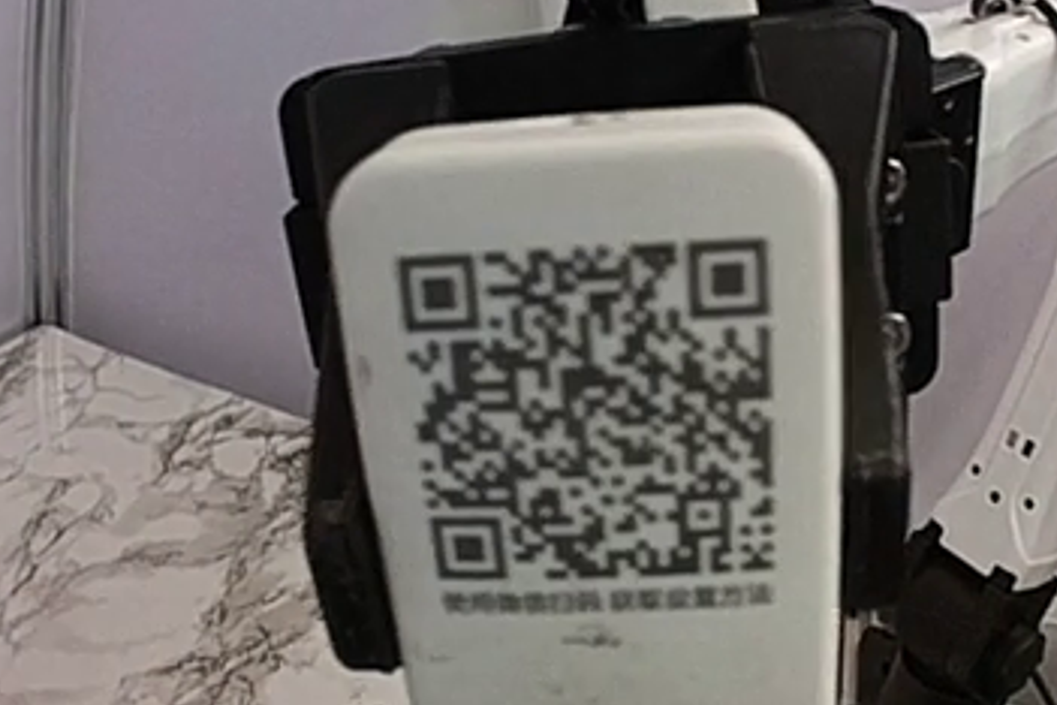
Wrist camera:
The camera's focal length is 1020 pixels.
**Question:** How far is the QR code located at column 594, row 414 from me, looking through this camera? I need it in cm. Use a full sentence.
**Answer:** Relative to the camera, the QR code located at column 594, row 414 sits at a depth of 7cm.

**Question:** Width of the QR code located at column 594, row 414 greater than 1.4cm? Yes or no?
**Answer:** yes

